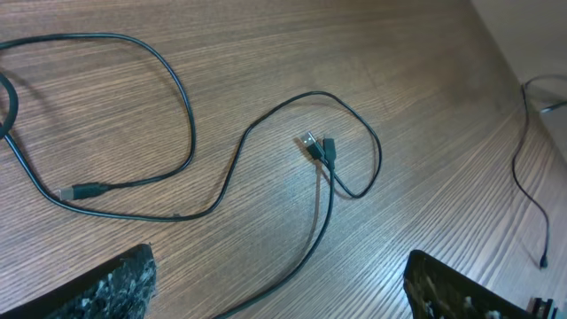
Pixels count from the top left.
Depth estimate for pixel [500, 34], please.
~65.3 cm
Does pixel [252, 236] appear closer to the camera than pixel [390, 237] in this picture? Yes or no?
Yes
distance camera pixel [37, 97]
~20.3 cm
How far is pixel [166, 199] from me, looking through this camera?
~22.4 cm
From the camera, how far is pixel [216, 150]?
~25.6 cm
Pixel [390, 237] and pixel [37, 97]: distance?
~34.5 cm
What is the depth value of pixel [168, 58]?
~26.1 cm
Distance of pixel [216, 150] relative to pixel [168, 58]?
~9.6 cm
